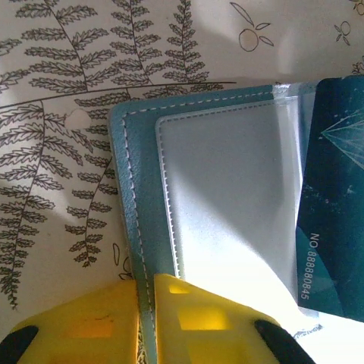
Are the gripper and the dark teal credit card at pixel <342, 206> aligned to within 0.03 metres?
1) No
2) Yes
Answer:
1
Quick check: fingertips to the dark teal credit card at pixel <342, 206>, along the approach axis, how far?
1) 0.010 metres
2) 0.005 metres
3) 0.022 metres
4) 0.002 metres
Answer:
3
